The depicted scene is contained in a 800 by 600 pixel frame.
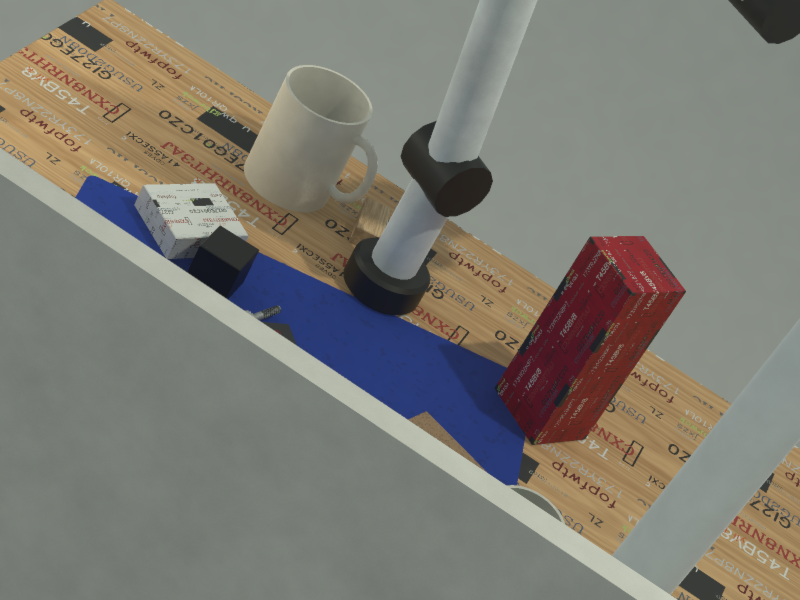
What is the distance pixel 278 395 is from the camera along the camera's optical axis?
1.076m

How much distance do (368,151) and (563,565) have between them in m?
0.859

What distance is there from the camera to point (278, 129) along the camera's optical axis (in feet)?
6.066

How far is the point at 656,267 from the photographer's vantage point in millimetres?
1706

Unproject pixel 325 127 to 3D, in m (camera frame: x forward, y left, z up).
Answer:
(1.826, 0.072, 0.166)

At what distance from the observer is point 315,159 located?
6.070 feet

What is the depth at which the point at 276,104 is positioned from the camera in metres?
1.853

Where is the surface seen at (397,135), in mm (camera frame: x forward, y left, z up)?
(3709, 5, 321)

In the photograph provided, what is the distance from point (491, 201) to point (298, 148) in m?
1.852

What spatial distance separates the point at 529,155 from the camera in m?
3.865

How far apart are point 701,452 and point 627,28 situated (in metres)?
3.283

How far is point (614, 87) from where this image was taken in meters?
4.245

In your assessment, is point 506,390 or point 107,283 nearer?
point 107,283

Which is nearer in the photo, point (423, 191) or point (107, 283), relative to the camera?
point (107, 283)

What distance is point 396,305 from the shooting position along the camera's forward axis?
181.6 cm

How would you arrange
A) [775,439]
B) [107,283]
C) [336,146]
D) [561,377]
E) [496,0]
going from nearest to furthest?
[107,283] → [775,439] → [496,0] → [561,377] → [336,146]

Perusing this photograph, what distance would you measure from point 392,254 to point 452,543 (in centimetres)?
75.0
